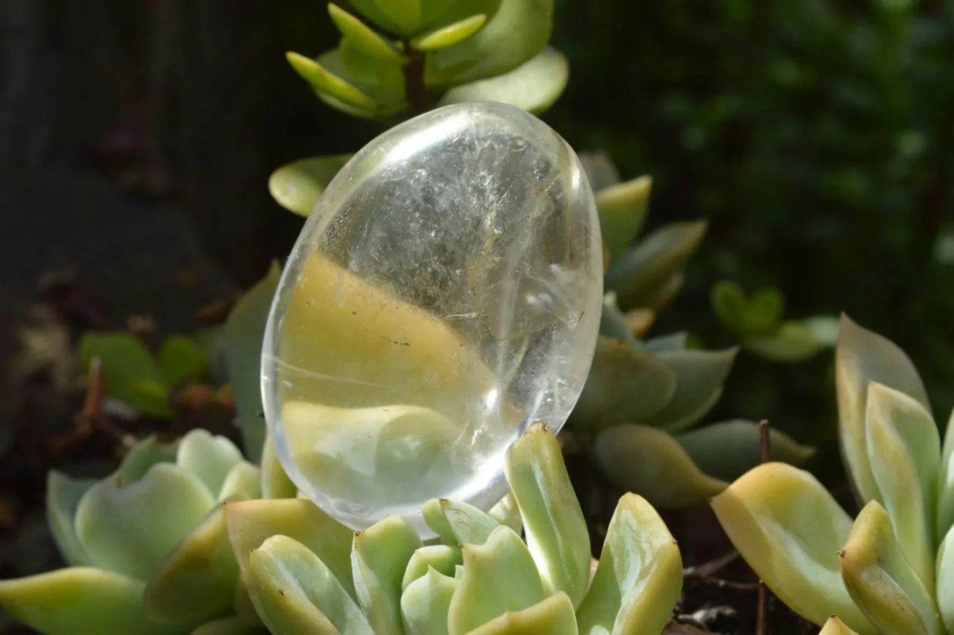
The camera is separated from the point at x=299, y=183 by 24.8 centimeters.
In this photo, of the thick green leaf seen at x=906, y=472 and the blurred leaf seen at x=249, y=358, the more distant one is the blurred leaf.
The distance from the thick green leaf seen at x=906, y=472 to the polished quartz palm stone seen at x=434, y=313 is 6.7 centimeters.
